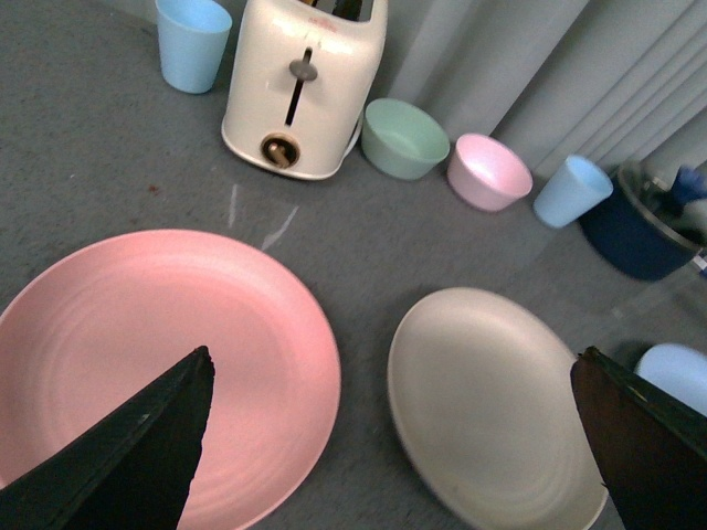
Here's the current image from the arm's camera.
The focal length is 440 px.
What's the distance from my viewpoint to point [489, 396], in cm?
Point [489, 396] sits about 40.3cm away.
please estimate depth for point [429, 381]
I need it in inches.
About 15.3in from the camera.
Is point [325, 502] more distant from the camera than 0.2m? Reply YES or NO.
YES
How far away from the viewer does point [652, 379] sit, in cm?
It's 49.5cm away.
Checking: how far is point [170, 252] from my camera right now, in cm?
Around 36.4cm.
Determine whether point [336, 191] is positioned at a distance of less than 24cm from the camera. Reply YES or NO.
NO
